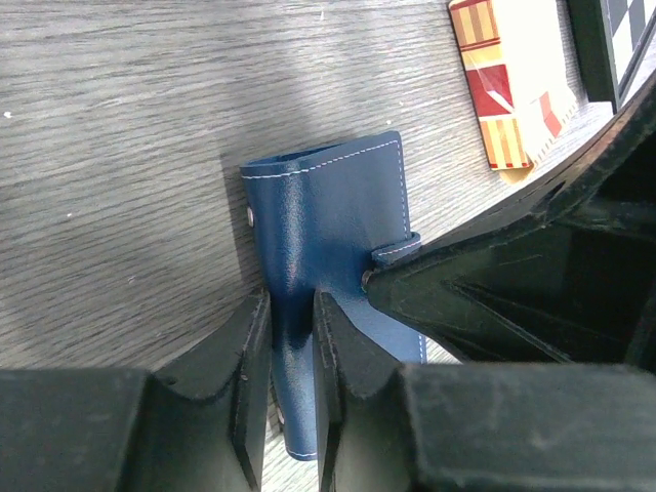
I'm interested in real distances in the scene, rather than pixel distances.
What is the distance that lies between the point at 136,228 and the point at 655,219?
0.119 meters

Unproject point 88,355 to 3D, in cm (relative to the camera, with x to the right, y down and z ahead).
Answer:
(-6.4, 2.9, 11.3)

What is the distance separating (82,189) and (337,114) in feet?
0.313

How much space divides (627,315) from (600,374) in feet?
0.251

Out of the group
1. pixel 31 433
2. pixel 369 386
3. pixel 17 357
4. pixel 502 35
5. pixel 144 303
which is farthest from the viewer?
pixel 502 35

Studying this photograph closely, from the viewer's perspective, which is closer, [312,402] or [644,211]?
[644,211]

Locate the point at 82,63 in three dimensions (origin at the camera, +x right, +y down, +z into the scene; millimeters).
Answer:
(-61, -45, 105)

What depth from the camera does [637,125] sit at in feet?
0.269

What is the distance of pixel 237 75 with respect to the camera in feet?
0.445

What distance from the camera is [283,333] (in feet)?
0.484

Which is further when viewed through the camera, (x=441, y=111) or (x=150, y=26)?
(x=441, y=111)

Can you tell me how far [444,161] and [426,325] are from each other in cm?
10.1

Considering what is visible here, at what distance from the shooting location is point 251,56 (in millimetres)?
138

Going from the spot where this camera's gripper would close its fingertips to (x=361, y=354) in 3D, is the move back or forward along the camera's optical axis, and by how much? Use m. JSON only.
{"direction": "back", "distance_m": 0.057}

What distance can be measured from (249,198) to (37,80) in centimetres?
6.3

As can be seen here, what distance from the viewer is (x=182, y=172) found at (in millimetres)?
126

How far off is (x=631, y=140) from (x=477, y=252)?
0.153 feet

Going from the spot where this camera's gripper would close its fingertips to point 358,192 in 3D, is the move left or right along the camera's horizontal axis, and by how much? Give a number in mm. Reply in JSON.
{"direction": "right", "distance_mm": 24}

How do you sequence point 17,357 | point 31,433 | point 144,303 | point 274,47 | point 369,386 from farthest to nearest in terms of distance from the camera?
point 274,47 → point 144,303 → point 17,357 → point 369,386 → point 31,433

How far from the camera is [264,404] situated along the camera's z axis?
0.147m

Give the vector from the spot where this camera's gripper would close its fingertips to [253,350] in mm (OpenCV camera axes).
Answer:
(-4, 7, -42)

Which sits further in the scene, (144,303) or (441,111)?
(441,111)

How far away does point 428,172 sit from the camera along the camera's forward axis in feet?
0.703

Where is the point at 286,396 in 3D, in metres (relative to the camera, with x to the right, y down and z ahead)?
(-0.015, 0.053, 0.156)

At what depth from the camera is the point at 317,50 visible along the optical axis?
157mm

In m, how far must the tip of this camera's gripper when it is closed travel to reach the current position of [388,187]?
0.060

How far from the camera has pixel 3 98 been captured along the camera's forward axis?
94mm
